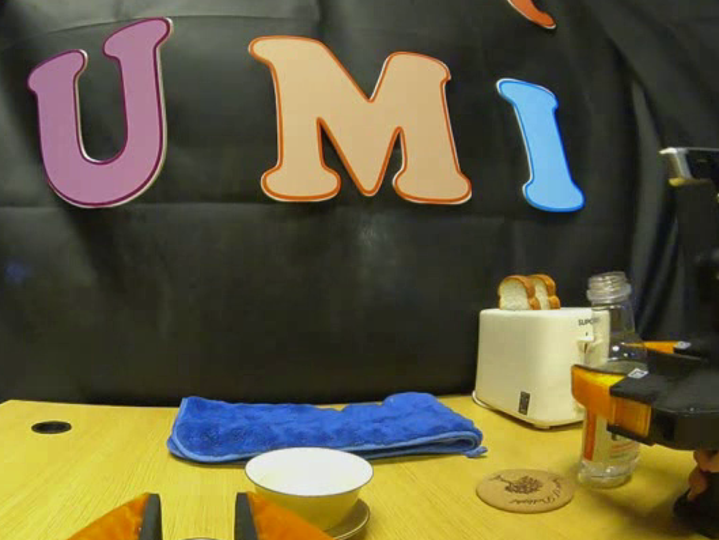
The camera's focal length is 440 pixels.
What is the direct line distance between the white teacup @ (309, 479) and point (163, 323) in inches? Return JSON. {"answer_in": 16.5}
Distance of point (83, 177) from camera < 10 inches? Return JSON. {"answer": false}
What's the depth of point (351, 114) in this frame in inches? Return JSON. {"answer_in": 25.0}
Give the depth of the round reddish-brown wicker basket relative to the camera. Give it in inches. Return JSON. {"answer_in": null}
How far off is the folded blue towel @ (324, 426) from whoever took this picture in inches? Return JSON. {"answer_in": 17.2}
